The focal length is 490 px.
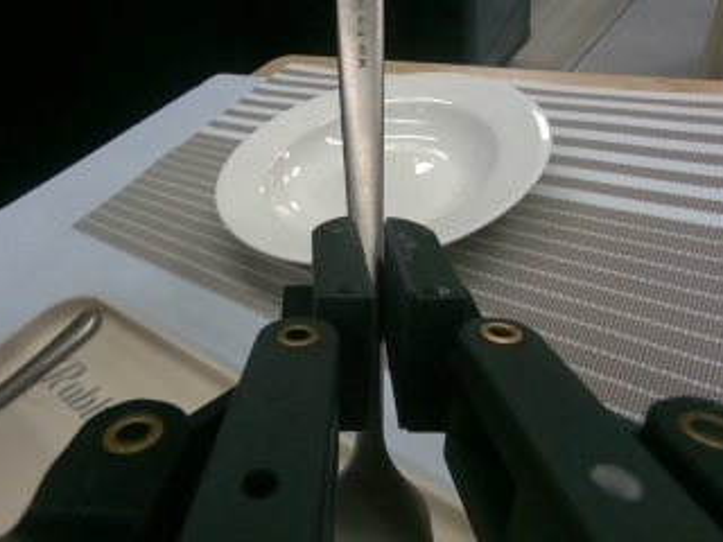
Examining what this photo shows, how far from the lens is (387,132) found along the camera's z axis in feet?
1.228

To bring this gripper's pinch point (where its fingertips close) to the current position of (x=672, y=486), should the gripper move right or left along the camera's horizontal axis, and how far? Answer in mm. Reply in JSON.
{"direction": "right", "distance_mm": 28}

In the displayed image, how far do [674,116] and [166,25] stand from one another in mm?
785

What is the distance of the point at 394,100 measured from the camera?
0.376 meters

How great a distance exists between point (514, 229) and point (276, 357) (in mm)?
248

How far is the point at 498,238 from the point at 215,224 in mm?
196

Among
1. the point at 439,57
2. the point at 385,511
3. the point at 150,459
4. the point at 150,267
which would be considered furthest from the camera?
the point at 439,57

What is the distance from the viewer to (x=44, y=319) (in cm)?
29.6

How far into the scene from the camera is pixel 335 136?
0.379 metres

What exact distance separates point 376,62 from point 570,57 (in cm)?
215.4

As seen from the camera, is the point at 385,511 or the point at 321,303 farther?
the point at 385,511

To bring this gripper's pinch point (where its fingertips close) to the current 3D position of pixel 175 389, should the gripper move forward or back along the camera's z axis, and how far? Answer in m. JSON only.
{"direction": "forward", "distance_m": 0.134}

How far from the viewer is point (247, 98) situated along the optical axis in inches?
19.97

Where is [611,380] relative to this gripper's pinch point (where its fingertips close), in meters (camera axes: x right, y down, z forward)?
(0.103, 0.040, 0.101)

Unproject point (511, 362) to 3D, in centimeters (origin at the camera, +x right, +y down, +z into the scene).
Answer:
(2.0, 1.2, 6.8)

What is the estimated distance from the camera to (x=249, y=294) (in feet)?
0.962

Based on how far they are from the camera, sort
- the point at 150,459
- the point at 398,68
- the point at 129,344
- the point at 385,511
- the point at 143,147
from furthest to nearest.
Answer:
the point at 398,68 > the point at 143,147 > the point at 129,344 > the point at 385,511 > the point at 150,459

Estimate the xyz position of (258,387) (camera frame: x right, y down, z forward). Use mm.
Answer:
(-13, 15, 62)

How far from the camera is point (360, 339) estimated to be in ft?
0.268

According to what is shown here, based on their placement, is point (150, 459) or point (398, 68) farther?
point (398, 68)

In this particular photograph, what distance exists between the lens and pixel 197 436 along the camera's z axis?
62 millimetres

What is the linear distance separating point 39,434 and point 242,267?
143 mm

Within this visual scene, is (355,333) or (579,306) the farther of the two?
(579,306)

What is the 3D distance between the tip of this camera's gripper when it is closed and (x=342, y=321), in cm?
3.3

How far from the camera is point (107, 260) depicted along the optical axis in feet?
1.132

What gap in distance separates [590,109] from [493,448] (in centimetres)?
36.2

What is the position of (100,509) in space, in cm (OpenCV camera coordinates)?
(-2.6, 2.4, 4.7)
